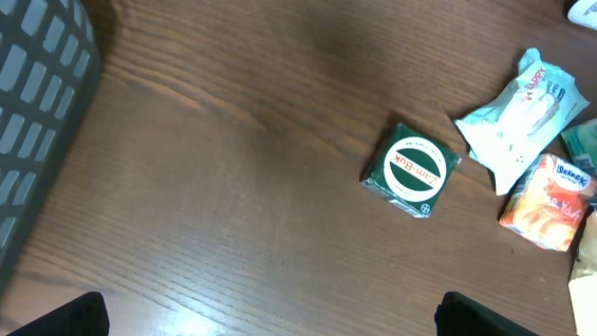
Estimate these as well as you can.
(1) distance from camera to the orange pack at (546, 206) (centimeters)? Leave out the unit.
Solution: 29.6
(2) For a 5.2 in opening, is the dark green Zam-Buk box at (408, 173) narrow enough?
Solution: yes
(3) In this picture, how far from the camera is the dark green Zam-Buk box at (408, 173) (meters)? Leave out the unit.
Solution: 0.298
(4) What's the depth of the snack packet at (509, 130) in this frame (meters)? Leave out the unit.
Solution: 0.295
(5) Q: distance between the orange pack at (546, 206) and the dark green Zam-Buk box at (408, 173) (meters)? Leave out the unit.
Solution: 0.125
